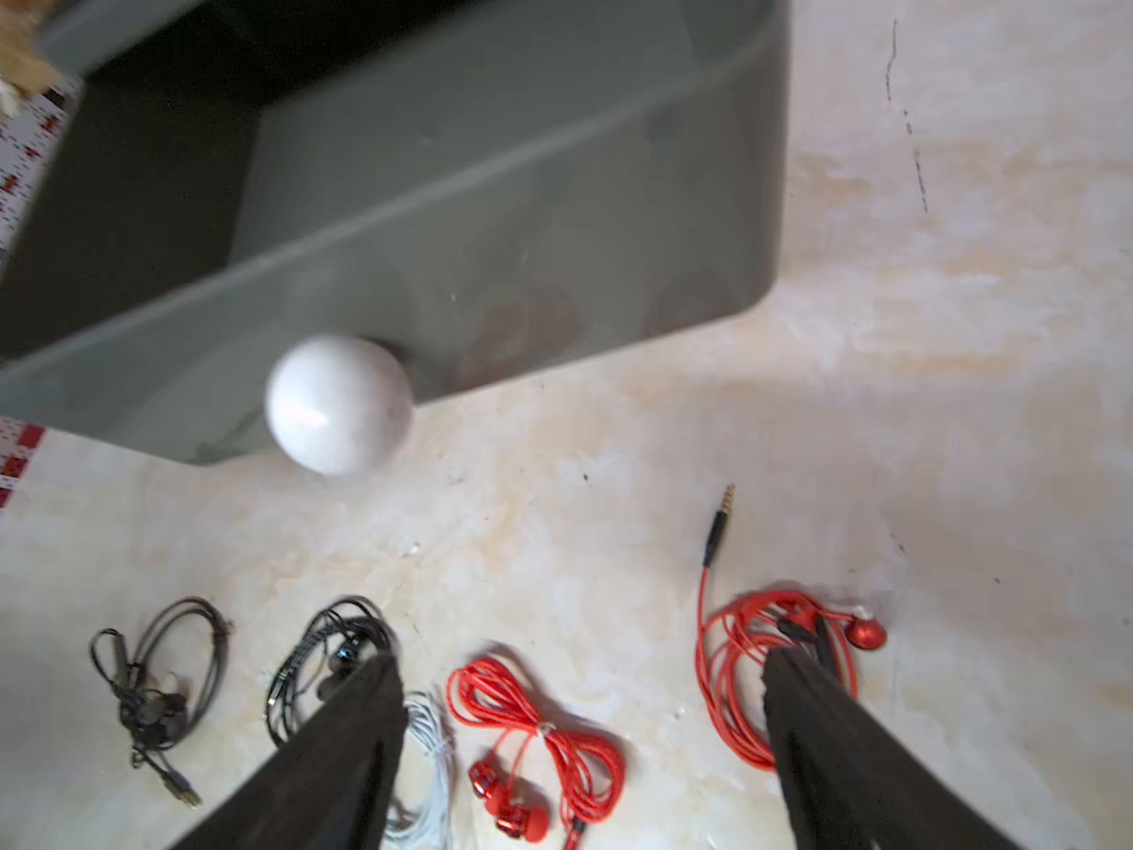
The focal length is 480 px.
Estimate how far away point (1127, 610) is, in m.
0.18
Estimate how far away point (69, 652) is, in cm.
36.4
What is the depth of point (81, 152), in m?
0.15
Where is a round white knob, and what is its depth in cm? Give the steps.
Position in the image: (336, 399)
Edges: (331, 474), (346, 337)
Span in the image = √((346 − 331)² + (474 − 337)²) = 138 px
Physical span ≈ 2.7 cm
Distance from the camera = focal length × physical span / span in the image = 480 × 2.7 / 138 = 9.4 cm
